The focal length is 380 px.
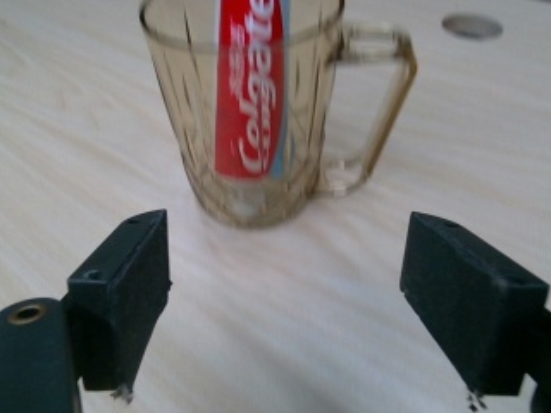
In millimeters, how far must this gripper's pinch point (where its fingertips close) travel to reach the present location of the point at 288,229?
85

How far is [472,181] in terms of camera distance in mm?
218

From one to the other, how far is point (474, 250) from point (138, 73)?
28.8 centimetres

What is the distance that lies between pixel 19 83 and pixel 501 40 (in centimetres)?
39.6

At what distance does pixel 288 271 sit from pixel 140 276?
11.2 centimetres

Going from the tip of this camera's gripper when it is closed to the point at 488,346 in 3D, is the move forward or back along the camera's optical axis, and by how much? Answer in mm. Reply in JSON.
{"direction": "back", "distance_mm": 39}

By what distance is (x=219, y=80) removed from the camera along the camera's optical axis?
0.14 meters

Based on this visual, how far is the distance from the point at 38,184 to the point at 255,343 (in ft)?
0.54

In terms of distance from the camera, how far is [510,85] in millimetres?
276

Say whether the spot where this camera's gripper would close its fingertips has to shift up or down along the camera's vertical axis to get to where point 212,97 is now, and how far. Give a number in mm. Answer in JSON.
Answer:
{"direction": "up", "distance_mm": 49}

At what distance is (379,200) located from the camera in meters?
0.21

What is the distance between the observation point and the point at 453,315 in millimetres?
83

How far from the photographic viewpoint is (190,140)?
16.4cm

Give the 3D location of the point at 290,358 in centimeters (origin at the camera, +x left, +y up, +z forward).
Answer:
(-0.6, -6.3, 15.6)

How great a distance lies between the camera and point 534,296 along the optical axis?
0.228 ft

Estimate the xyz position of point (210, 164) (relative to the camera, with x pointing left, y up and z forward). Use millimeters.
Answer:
(30, 19, 169)

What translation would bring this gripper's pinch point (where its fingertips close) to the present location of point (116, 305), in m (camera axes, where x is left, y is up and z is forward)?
(0.029, -0.011, -0.047)

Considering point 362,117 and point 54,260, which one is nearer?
point 54,260

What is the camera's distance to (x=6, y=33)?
34.6 cm

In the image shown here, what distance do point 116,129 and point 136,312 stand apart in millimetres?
206

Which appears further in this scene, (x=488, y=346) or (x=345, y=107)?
(x=345, y=107)

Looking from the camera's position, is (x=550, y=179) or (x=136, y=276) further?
(x=550, y=179)

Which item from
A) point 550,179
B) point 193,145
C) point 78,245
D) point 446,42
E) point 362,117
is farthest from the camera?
point 446,42

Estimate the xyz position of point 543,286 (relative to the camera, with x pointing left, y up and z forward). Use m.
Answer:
(-0.047, -0.014, 0.069)

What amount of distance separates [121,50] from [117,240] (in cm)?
29.6

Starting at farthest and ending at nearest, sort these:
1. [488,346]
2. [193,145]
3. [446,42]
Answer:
[446,42]
[193,145]
[488,346]

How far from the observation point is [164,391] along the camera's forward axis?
0.15 m
